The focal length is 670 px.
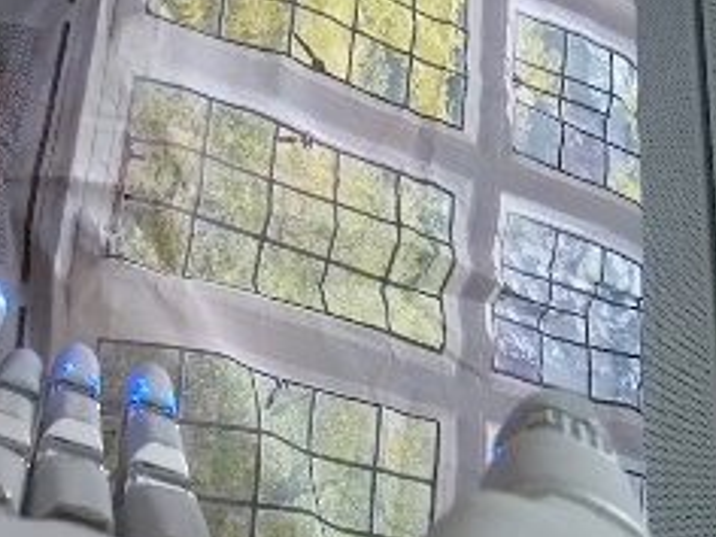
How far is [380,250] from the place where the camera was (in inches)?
26.93

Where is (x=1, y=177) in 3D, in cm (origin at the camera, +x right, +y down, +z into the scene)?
(-28.9, -7.4, 51.1)

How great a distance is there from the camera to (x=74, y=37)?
0.573 meters

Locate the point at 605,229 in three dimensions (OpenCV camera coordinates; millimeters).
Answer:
(247, -32, 862)

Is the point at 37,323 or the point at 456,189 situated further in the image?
the point at 456,189

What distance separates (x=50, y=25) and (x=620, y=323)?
66.1 centimetres

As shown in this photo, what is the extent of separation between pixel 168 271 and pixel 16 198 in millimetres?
138

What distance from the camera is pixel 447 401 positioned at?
69.0 cm

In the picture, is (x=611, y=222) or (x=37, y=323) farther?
(x=611, y=222)

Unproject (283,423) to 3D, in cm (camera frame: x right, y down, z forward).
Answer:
(-6.2, 11.9, 56.4)

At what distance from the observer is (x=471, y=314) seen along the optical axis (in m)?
0.741

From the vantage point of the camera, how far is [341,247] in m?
0.657

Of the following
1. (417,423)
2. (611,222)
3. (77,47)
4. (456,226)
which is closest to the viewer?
(77,47)

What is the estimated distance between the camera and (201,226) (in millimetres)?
572

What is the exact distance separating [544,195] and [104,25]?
486 mm

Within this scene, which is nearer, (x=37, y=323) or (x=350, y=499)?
(x=37, y=323)

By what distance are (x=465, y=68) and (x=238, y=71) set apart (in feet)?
0.879

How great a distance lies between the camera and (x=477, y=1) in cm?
84.2

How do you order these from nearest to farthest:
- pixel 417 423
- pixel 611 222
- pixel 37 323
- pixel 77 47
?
pixel 37 323
pixel 77 47
pixel 417 423
pixel 611 222

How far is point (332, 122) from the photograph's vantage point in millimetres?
689

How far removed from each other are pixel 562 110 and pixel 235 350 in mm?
490

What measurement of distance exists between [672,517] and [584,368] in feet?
2.962

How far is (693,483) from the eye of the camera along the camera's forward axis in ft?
5.136
